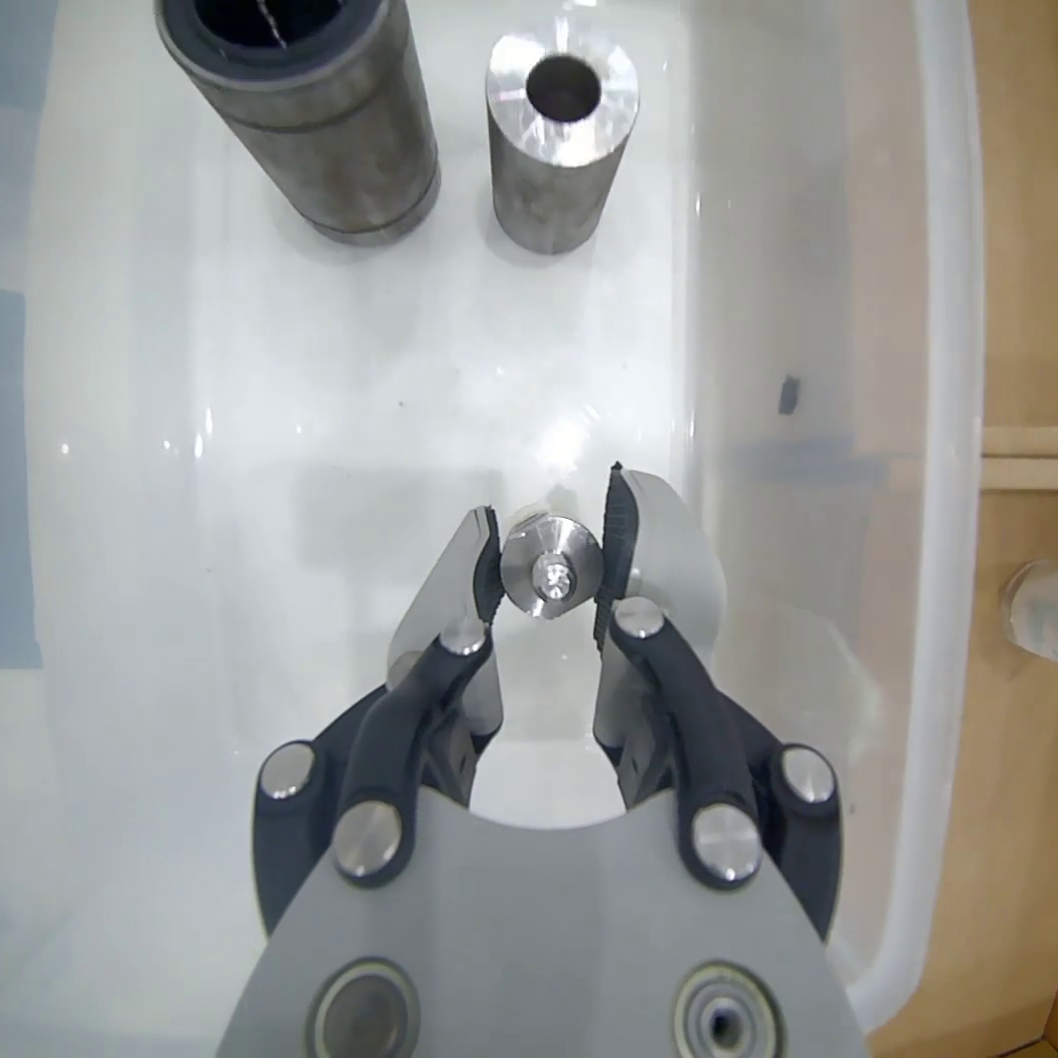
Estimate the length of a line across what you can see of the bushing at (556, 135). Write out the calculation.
Physical size ~ 3.6 cm
Edges: (489, 139), (632, 131)
Size in the image = sqrt((632 - 489)**2 + (139 - 131)**2) = 143 px
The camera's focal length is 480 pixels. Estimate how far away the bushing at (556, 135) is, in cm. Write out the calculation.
Depth = focal length * physical size / size in the image = 480 * 3.6 / 143 = 12.1 cm
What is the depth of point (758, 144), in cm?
13.2
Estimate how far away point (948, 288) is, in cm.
7.8
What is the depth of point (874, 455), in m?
0.095
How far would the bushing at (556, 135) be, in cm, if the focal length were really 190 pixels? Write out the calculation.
Depth = focal length * physical size / size in the image = 190 * 3.6 / 143 = 4.8 cm
